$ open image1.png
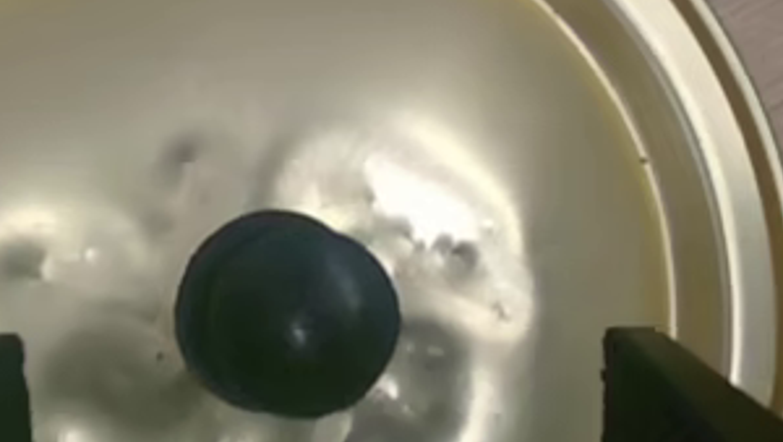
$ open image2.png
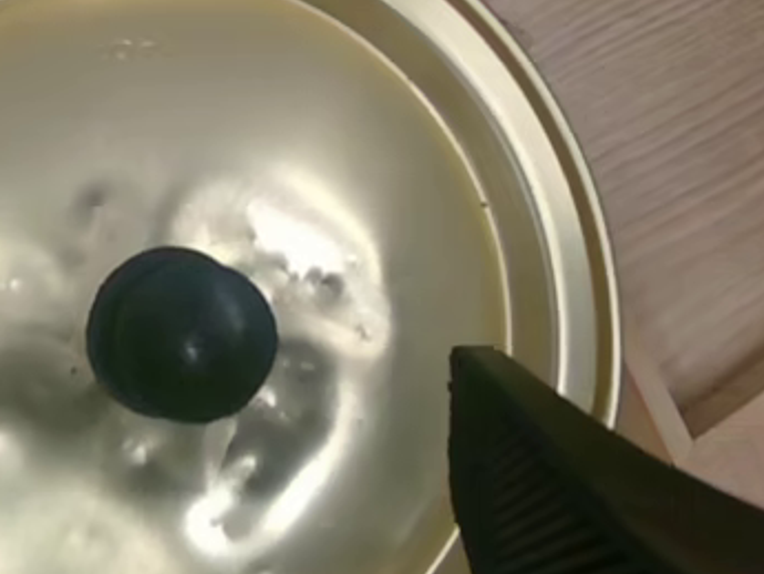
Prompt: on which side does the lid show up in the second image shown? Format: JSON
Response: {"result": "left"}

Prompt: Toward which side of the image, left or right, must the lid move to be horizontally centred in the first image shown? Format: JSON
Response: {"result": "right"}

